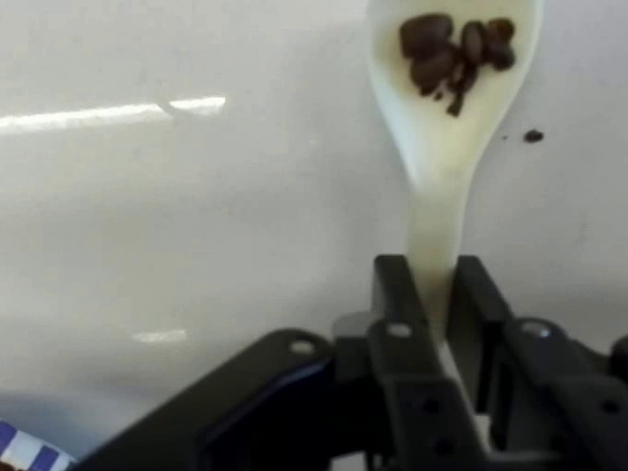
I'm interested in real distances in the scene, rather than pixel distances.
The estimated distance from the point at (x=607, y=71) to the point at (x=555, y=64) is 1.4 centimetres.
The point at (x=388, y=245) lies at roughly 18.7 centimetres from the camera.
Of the point at (x=324, y=26) and the point at (x=199, y=315), the one farther from the camera is the point at (x=199, y=315).
The distance from the camera to the point at (x=607, y=71) is 17.3 centimetres.
